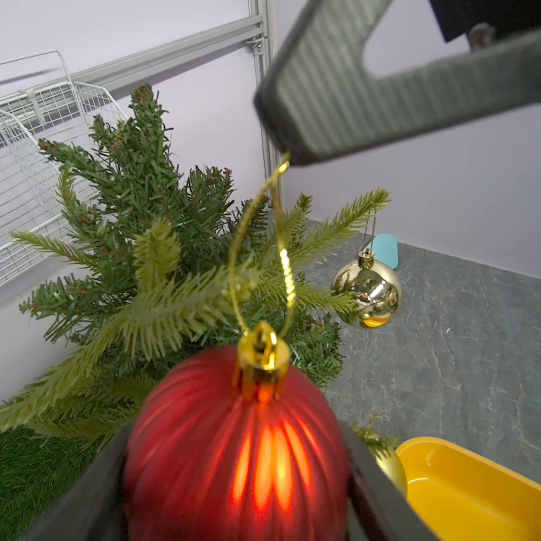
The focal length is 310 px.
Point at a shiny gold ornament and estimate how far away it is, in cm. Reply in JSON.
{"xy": [366, 278], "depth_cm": 25.3}
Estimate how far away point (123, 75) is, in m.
0.48
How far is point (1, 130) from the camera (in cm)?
37.3
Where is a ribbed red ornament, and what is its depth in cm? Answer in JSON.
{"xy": [236, 471], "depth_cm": 6.0}
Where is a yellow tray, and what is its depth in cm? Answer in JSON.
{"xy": [475, 501], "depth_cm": 32.7}
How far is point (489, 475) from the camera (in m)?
0.31
